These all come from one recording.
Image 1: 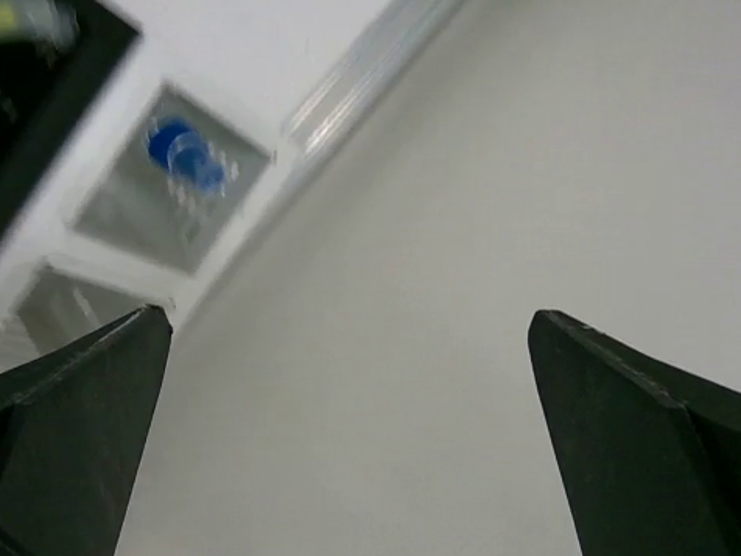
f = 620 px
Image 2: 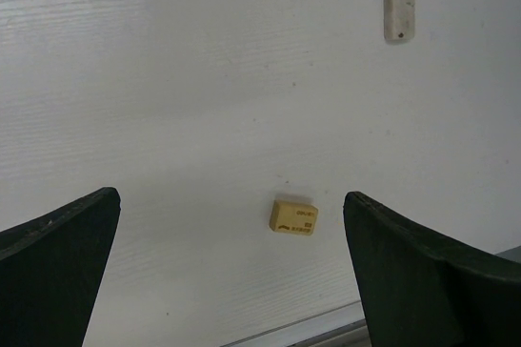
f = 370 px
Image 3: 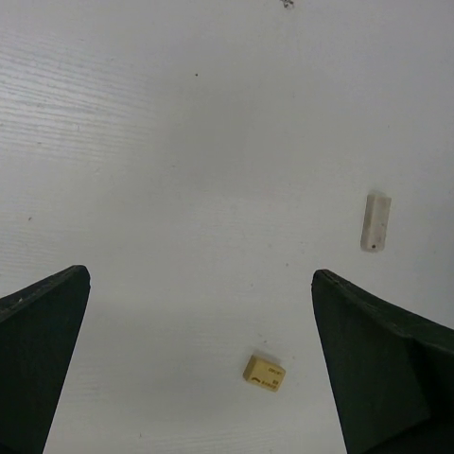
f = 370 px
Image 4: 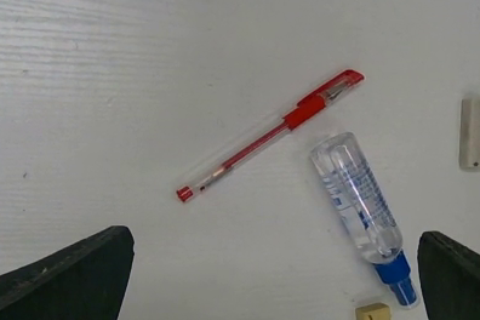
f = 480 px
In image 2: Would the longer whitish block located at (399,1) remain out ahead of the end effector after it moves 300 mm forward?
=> No
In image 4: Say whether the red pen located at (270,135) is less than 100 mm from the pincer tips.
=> No
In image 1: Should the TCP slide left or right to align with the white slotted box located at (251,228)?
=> Left
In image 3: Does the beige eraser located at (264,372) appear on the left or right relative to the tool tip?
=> Right
